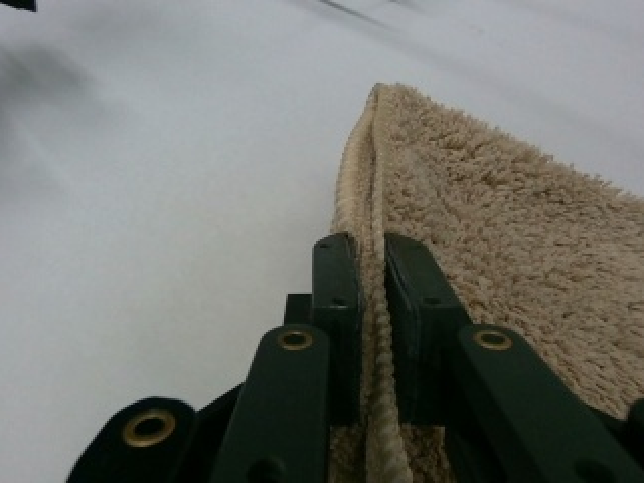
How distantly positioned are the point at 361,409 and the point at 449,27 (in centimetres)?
22.9

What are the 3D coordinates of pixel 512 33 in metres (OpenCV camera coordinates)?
(0.101, -0.111, 0.230)

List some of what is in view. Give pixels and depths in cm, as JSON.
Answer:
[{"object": "folded tan towel", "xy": [528, 250], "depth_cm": 14.4}]

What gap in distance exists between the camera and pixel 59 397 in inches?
6.94

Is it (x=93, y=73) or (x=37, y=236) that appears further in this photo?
(x=93, y=73)

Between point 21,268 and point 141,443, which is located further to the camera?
point 21,268

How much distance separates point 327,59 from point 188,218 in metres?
0.121

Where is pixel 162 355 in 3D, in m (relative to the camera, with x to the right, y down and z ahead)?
(-0.065, 0.046, 0.177)

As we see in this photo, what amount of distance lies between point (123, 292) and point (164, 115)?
0.110 metres

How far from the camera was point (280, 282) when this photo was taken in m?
0.183

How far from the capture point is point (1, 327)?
0.199 meters

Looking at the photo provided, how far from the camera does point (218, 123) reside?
239mm

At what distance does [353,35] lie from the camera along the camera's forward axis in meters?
0.255

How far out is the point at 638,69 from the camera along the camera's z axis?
202 millimetres

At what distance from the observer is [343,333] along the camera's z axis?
0.244ft

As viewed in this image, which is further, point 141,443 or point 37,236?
point 37,236

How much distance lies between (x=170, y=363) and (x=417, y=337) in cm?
13.1

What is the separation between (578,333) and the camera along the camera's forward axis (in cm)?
12.8
